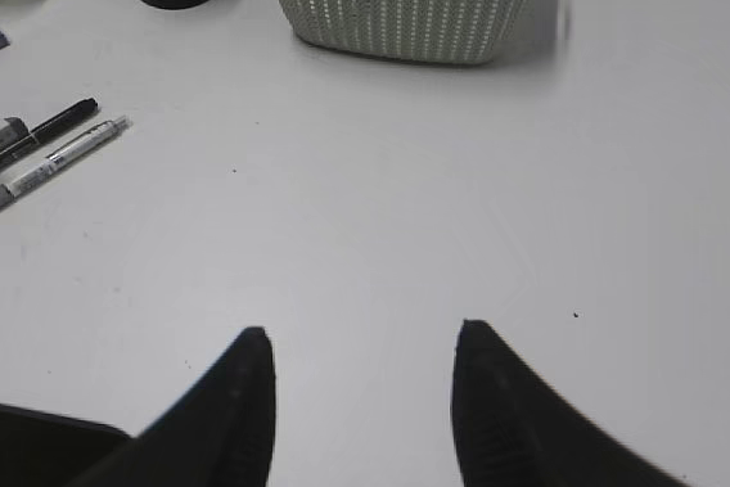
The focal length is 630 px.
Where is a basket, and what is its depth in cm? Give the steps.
Location: (409, 10)
Edges: (283, 11), (523, 11)
Apparent span = 523 - 283 = 240 px
True span ~ 17.7 cm
Depth = focal length * true span / apparent span = 630 * 17.7 / 240 = 46.5 cm
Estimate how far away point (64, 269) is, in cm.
38.5
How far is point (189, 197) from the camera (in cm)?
41.5
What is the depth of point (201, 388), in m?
0.09
